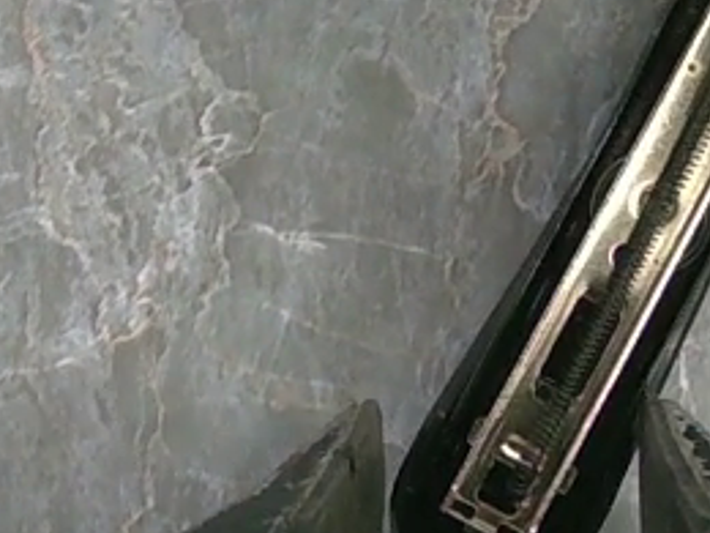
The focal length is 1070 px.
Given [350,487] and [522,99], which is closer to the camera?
[350,487]

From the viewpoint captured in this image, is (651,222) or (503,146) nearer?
(651,222)

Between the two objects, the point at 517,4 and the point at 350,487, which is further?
the point at 517,4

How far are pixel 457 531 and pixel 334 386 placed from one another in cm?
4.0

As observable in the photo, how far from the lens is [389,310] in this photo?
175 millimetres

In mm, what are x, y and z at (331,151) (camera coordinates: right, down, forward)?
(-3, -19, 178)

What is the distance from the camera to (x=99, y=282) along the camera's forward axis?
18.5cm

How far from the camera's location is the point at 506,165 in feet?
0.562

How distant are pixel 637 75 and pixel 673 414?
0.161ft

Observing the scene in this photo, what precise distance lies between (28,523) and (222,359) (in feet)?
0.140

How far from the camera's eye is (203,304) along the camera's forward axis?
0.181 m

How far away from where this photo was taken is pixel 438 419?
5.79 inches

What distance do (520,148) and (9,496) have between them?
10.2 centimetres

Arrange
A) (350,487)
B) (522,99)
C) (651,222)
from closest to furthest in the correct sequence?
(350,487)
(651,222)
(522,99)

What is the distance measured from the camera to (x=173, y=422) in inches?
7.15

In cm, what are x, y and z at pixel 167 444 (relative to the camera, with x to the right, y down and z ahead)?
(-3.0, 2.9, 18.2)

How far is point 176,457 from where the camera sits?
0.595 ft

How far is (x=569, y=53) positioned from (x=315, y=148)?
4.4 centimetres

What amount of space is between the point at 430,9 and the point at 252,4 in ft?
0.096

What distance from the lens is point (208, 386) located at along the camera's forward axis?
0.592 ft

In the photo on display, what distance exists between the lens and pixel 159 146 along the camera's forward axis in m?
0.184

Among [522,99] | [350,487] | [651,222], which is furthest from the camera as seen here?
[522,99]

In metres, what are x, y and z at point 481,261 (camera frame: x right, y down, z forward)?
(0.021, -0.001, 0.172)
